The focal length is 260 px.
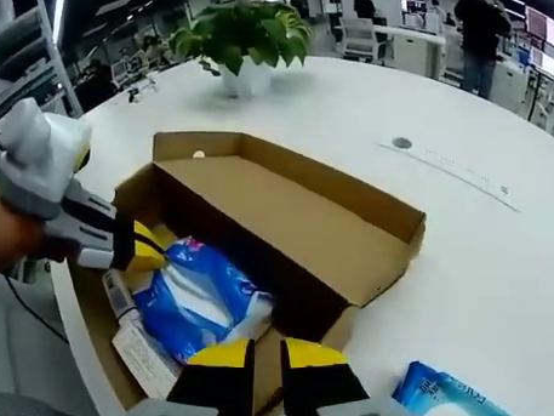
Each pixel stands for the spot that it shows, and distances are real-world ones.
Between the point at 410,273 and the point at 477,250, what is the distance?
0.356ft

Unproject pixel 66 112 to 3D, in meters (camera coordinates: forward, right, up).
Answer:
(1.620, -1.901, 0.934)

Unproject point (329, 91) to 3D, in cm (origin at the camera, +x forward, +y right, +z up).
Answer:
(64.5, 14.5, 32.3)

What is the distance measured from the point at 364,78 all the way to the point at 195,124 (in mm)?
549

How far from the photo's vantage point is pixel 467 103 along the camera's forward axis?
0.572m

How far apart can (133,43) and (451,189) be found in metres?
7.309

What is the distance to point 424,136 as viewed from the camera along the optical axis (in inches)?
17.14

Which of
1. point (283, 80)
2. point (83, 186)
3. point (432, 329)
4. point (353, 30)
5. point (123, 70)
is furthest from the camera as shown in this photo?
point (123, 70)

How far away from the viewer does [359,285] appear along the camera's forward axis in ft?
0.527

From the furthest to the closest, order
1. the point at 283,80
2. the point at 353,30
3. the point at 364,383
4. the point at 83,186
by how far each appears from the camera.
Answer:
the point at 353,30 → the point at 283,80 → the point at 83,186 → the point at 364,383

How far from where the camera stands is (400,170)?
0.366 meters

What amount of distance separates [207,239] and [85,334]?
0.680ft

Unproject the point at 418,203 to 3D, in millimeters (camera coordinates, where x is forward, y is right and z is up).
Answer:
(312, 194, 10)

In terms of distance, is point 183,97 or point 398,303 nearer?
point 398,303

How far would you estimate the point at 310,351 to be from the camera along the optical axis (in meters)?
0.091

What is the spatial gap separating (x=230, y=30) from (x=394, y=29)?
118.82 inches

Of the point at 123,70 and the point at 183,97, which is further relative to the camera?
the point at 123,70

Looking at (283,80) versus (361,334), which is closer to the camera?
(361,334)

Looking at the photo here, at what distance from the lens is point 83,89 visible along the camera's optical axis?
5.988 feet

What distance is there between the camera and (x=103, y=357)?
13.3cm

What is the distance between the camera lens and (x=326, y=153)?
0.418 m

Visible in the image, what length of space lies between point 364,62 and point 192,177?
3.313m

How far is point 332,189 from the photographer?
1.023ft
